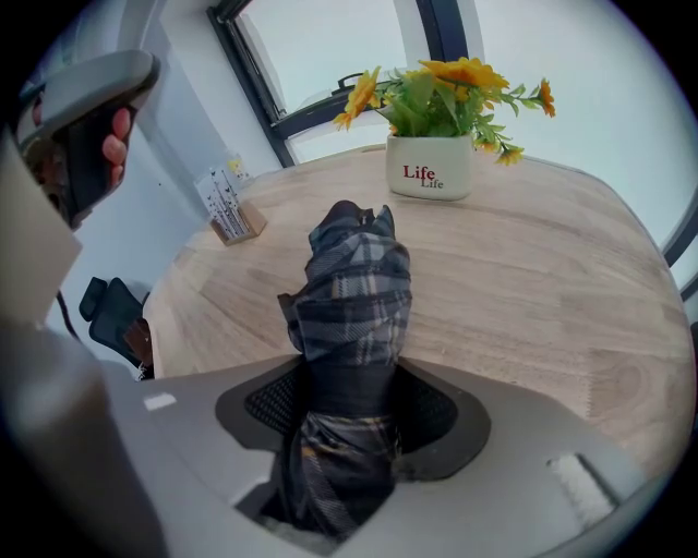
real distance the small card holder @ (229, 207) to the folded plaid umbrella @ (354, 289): 11.9in.
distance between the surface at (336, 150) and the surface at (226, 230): 29.1in.
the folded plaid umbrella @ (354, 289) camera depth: 2.7in.
